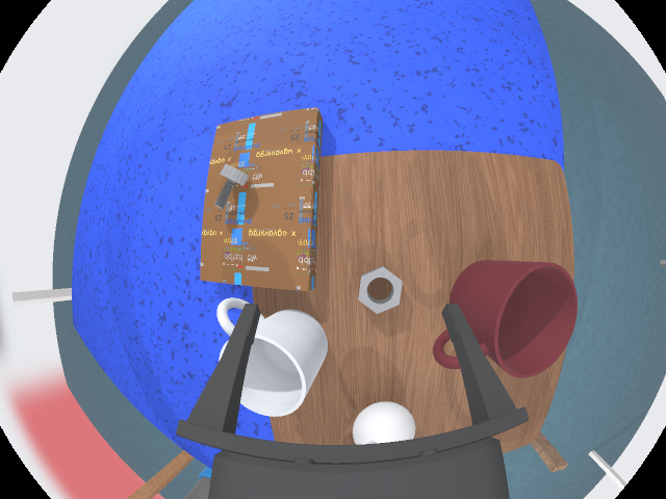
Taking depth into account, what's the distance between the point at [236, 256] and the ball at pixel [383, 424]? Roughly is fine. Tell me briefly.
Estimated: 22 cm.

Taking depth into account, what's the distance between the mug at pixel [272, 365] and the bolt at pixel [232, 178]? Roughly is fine. Tell me briefly.
Estimated: 20 cm.

Taking depth into account, what's the distance between the nut at pixel [380, 305] and the book at pixel [267, 203]? Roughly is fine. Tell me briefly.
Estimated: 15 cm.

Taking depth into account, what's the distance between the point at [141, 299] and the point at [406, 26]? Roughly is fine. Tell me briefly.
Estimated: 61 cm.

